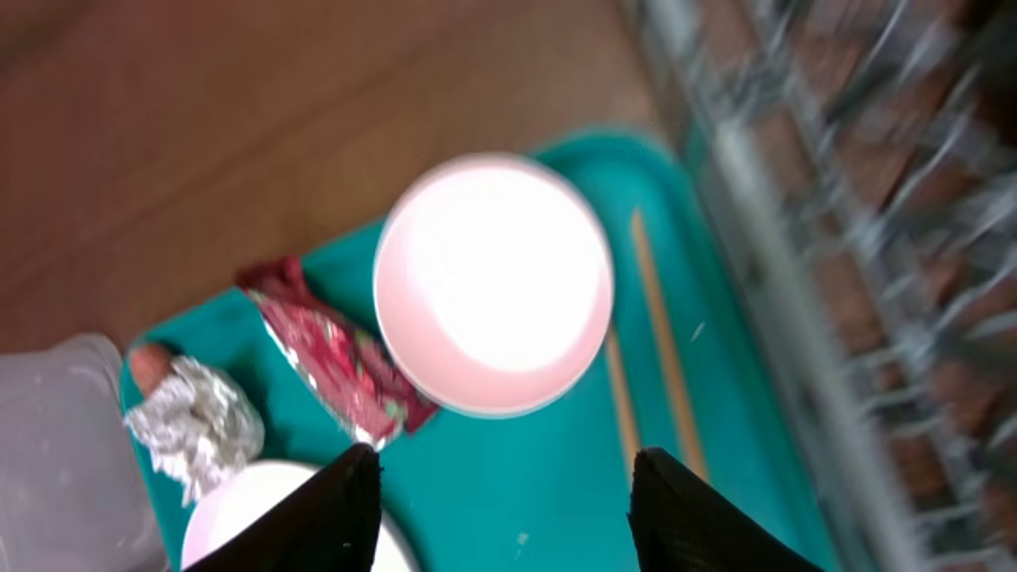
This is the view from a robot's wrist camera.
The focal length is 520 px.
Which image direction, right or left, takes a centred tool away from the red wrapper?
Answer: right
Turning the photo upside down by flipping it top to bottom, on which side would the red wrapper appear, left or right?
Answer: left
